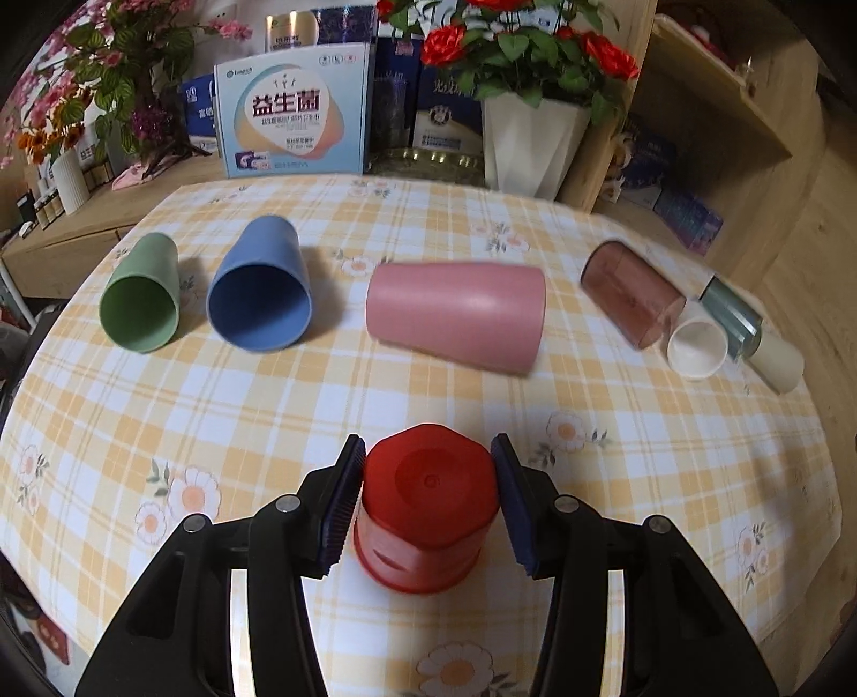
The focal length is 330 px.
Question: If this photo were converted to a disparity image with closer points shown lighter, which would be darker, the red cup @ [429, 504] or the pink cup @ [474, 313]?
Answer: the pink cup

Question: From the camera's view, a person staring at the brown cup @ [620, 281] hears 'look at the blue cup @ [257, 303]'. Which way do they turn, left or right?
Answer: left

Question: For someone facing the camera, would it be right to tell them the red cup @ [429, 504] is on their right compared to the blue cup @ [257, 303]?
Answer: no

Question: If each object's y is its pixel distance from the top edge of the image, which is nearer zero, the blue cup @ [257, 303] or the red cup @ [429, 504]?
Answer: the blue cup

